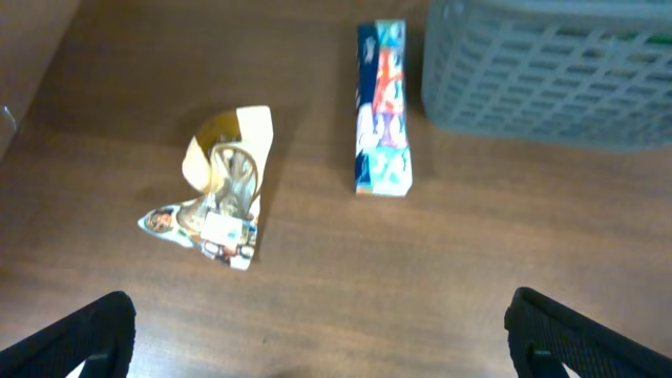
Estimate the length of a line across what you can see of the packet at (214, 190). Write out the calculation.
True span ≈ 19.7 cm
Edges: (192, 246), (248, 107)
Apparent span = √((248 − 192)² + (246 − 107)²) = 150 px
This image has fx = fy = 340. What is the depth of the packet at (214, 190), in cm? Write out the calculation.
Depth = focal length × true span / apparent span = 340 × 19.7 / 150 = 44.7 cm
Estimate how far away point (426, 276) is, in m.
0.451
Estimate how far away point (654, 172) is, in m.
0.491
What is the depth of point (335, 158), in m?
0.508
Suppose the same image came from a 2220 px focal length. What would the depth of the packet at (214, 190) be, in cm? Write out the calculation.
Depth = focal length × true span / apparent span = 2220 × 19.7 / 150 = 291.6 cm
